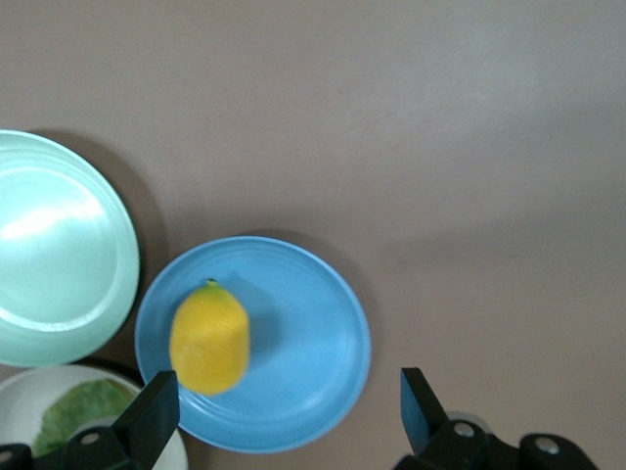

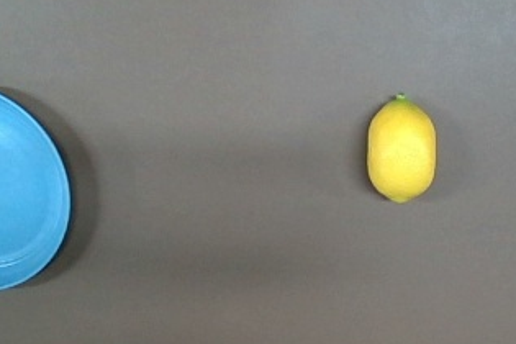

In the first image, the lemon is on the left.
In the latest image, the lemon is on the right.
